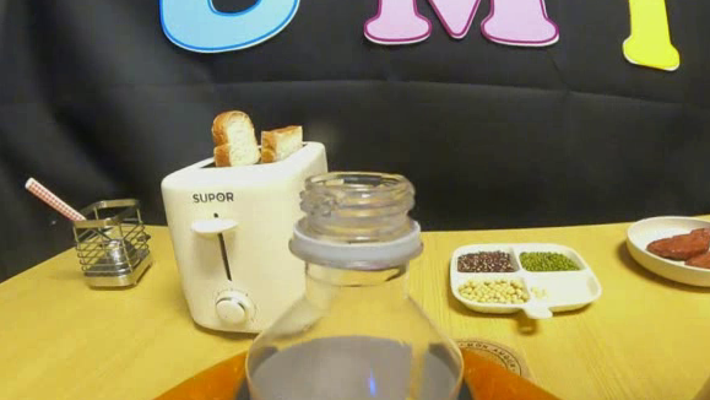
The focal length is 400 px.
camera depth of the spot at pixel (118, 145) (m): 0.64
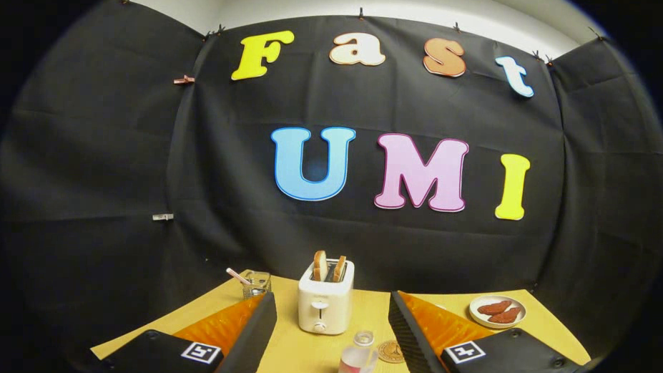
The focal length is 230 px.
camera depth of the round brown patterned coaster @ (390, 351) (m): 0.37
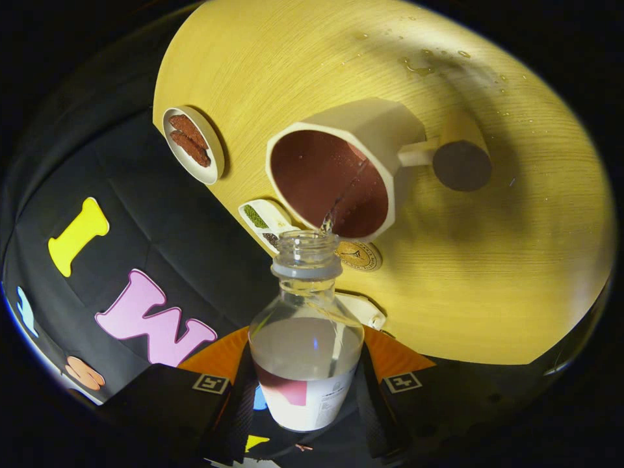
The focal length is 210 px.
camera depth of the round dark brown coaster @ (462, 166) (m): 0.06
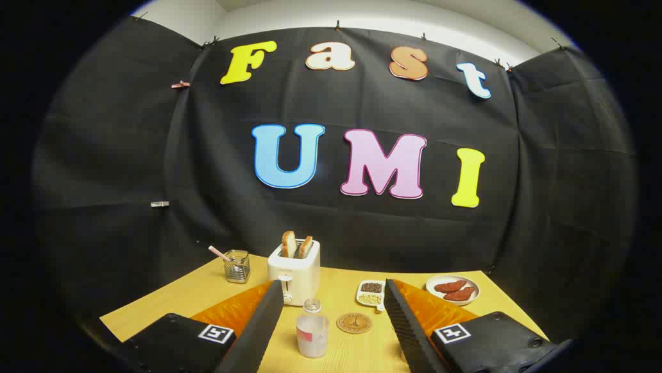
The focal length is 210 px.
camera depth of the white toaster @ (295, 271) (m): 0.47
